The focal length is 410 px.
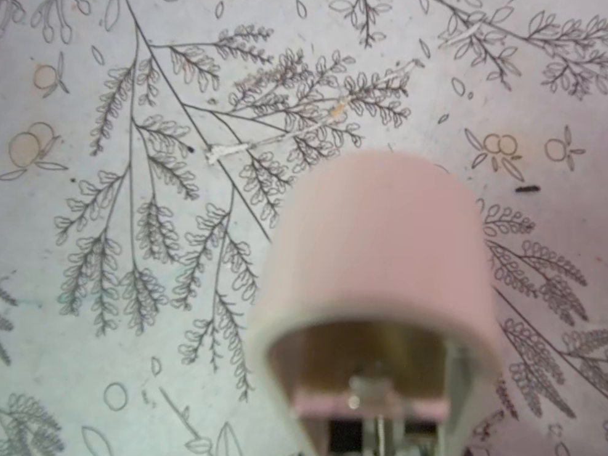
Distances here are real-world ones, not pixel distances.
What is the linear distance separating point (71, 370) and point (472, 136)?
11.8cm

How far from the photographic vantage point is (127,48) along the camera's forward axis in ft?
0.435

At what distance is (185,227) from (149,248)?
0.010 meters

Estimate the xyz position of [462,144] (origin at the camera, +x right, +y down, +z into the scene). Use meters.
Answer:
(0.043, -0.021, 0.106)

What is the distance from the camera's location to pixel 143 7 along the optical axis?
0.134 meters

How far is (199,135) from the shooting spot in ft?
0.403

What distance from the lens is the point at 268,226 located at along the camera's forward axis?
11.4 cm

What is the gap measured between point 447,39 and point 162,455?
12.6cm

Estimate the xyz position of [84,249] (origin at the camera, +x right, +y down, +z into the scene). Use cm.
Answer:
(-5.6, 0.6, 12.4)

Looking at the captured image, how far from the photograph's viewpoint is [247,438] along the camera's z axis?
0.106 m

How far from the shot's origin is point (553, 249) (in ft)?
0.313

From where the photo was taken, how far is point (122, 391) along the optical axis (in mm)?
115

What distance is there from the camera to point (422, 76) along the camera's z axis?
111 millimetres

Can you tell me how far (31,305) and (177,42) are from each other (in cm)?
7.7

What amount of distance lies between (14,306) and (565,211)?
0.146m

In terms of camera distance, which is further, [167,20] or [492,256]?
[167,20]

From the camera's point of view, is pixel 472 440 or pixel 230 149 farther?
pixel 230 149

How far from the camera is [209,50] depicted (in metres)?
0.127

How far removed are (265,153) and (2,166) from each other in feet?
0.241

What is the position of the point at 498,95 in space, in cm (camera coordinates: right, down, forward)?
(5.3, -3.4, 10.6)

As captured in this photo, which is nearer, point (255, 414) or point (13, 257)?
point (255, 414)
